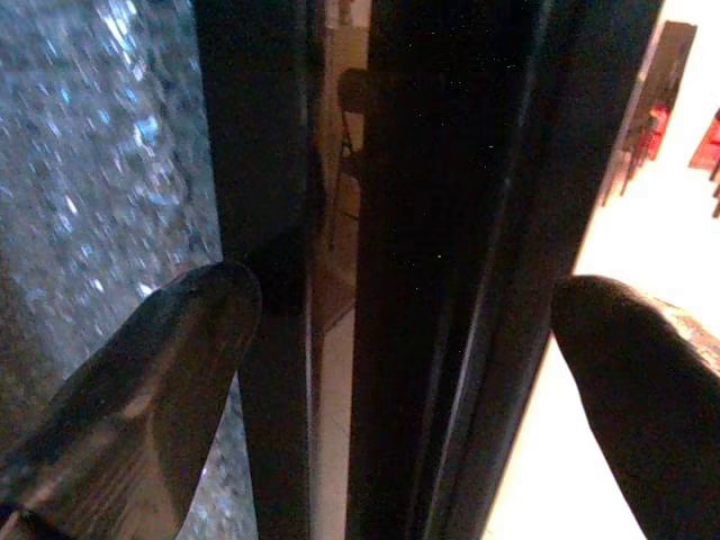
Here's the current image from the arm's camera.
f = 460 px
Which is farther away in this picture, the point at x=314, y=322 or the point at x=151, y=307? point at x=314, y=322
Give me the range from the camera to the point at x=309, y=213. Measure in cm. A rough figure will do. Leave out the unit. 9
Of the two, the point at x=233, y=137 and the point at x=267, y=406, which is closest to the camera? point at x=233, y=137
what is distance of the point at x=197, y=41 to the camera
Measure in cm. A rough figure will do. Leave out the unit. 8
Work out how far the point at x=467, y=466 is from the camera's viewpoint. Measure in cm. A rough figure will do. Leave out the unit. 14
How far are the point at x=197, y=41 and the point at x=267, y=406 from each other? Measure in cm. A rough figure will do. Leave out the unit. 9
